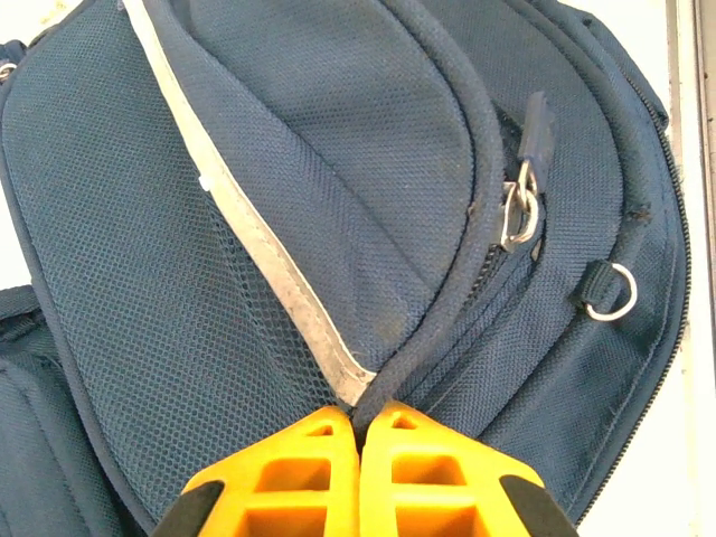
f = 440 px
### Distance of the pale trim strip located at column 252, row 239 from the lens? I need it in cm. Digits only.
9.9

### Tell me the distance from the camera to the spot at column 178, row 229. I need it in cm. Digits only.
12.1

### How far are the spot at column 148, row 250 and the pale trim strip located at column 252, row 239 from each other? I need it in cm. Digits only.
4.0

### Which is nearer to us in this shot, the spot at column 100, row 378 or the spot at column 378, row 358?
spot at column 378, row 358

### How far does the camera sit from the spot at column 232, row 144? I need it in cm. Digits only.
10.5

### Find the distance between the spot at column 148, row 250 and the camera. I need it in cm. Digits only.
12.1

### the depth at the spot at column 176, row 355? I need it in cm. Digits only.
11.3

